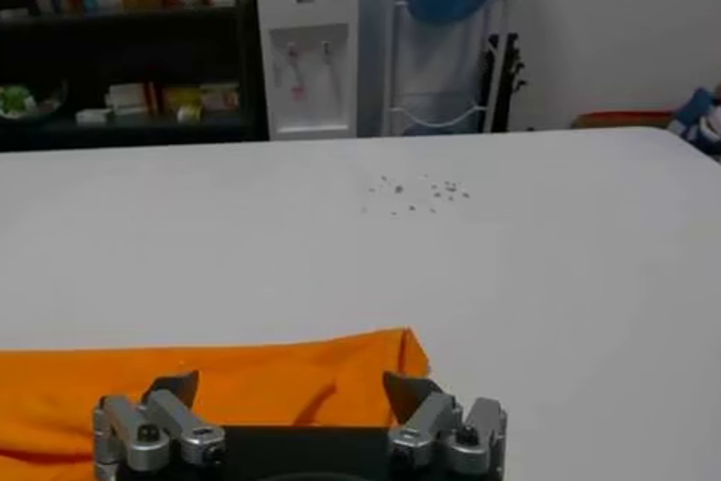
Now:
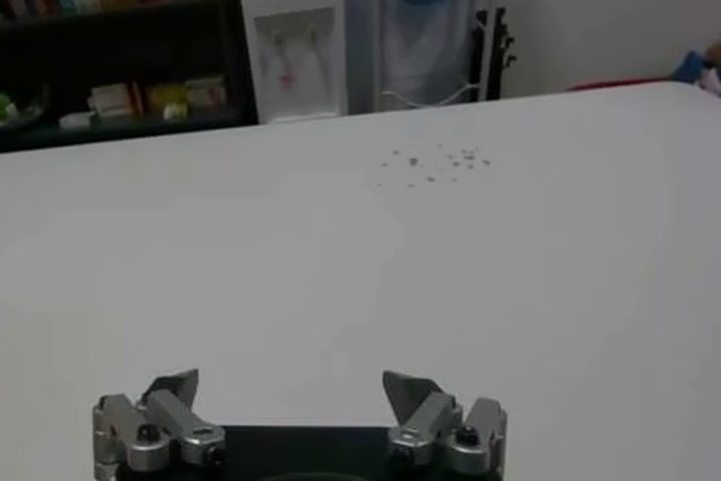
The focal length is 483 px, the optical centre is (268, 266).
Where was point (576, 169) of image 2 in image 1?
[549, 208]
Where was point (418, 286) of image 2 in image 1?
[388, 309]
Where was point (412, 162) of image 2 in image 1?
[399, 191]
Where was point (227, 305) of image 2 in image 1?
[214, 315]
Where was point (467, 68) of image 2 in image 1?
[476, 90]
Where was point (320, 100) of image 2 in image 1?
[330, 113]
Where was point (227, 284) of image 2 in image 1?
[216, 296]
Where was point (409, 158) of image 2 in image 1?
[397, 187]
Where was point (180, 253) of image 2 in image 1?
[176, 263]
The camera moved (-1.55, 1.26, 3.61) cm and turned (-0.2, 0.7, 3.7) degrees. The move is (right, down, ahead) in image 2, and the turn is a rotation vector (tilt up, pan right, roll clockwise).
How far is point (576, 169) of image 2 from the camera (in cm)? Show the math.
In image 1: (549, 208)
Lens distortion: small
Without the rotation = (549, 208) rotated by (0.2, -0.7, -3.7) degrees = (537, 189)
Shift in x = 537 - 576 = -39 px
Pixels from centre = 537 - 268 = 269 px
Depth = (focal length * move right - pixels from centre * move ahead) / shift = (483 * (-1.55) - 269 * 3.61) / (-39) = (-748.65 - 971.09) / (-39) = -1719.74 / (-39) = 44.1 cm
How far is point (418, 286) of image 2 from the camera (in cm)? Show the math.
In image 1: (388, 309)
Lens distortion: small
Without the rotation = (388, 309) rotated by (0.2, -0.7, -3.7) degrees = (384, 300)
Shift in x = 384 - 418 = -34 px
Pixels from centre = 384 - 268 = 116 px
Depth = (focal length * move right - pixels from centre * move ahead) / shift = (483 * (-1.55) - 116 * 3.61) / (-34) = (-748.65 - 418.76) / (-34) = -1167.41 / (-34) = 34.3 cm
